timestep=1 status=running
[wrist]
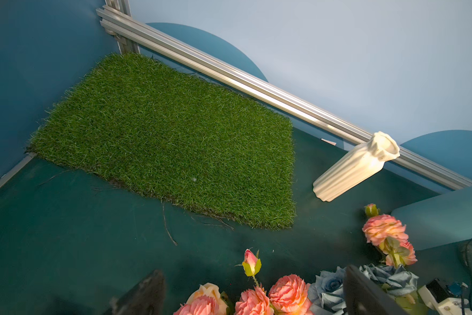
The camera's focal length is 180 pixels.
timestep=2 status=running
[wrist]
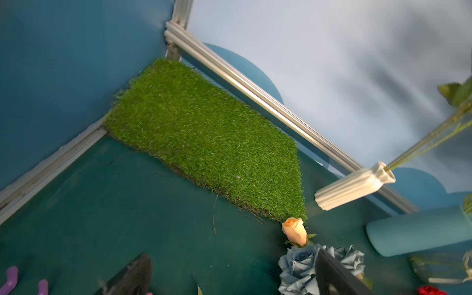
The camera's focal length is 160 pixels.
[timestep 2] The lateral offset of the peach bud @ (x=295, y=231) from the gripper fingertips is 4.9 in right.
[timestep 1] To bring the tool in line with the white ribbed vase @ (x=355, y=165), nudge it right.
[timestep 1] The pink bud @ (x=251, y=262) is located 7.4 in from the end effector's fingertips.
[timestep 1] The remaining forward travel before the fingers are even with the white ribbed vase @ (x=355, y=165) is 8.6 in.
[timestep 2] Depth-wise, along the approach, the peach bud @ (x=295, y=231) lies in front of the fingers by 6.8 in.
